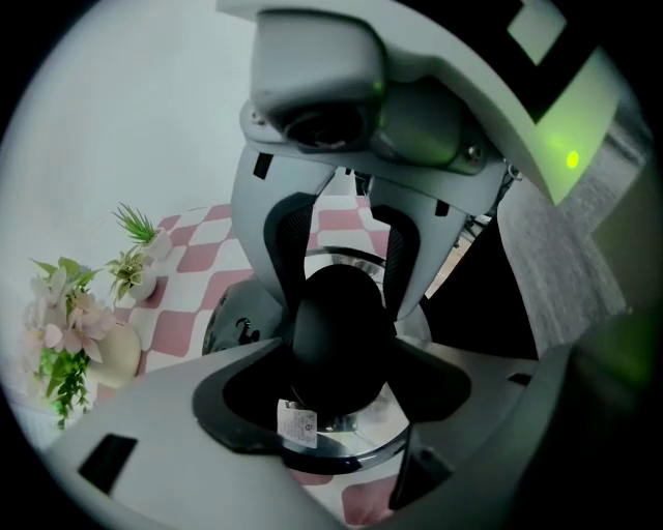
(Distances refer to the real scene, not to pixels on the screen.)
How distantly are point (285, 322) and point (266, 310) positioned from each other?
2.0 cm

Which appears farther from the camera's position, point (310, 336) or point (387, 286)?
point (387, 286)

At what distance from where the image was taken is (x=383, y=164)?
0.187ft

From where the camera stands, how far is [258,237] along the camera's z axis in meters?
0.09

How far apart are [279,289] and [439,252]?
0.361 ft

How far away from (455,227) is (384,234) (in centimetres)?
20.5

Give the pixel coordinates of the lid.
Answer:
(347, 455)

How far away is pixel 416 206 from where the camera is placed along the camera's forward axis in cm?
6.9

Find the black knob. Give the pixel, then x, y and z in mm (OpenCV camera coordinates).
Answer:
(337,341), at (2, 44, 80)

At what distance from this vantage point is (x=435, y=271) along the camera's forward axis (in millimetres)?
93

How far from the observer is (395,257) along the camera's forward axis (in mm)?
99

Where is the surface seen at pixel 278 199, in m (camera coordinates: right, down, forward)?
(-0.028, -0.031, 0.073)

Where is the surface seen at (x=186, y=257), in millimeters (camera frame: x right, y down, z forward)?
(-266, -8, 223)

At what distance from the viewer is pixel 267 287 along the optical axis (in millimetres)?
111

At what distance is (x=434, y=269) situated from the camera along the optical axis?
0.299ft

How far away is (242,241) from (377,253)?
199 mm

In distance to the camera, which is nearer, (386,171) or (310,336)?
(386,171)

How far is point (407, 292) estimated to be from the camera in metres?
0.10
